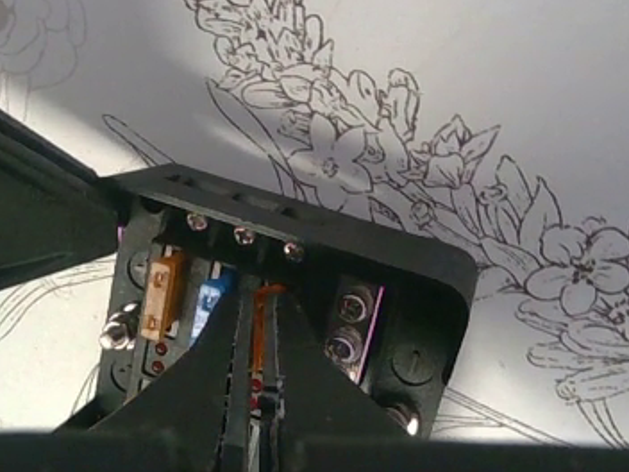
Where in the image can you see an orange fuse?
(259, 326)

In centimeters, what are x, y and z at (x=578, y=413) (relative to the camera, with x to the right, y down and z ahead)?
(6.1, 4.1, 16.8)

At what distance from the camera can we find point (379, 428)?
3.14 inches

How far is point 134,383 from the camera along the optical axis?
169 mm

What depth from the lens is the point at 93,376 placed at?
0.673ft

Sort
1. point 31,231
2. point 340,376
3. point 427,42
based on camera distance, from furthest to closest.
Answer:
point 427,42, point 31,231, point 340,376

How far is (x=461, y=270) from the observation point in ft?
0.49

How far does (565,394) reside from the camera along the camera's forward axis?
0.17 m

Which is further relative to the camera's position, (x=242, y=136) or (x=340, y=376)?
(x=242, y=136)

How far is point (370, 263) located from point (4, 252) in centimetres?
7.3

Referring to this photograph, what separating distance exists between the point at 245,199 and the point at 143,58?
0.05 meters

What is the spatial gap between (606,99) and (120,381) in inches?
5.10

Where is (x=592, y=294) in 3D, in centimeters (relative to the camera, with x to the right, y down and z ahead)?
(6.2, 1.3, 16.1)

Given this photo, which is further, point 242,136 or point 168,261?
point 242,136

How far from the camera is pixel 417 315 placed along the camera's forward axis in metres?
0.14

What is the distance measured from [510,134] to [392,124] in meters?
0.03

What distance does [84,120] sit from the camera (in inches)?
7.45

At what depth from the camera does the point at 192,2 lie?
0.17 meters
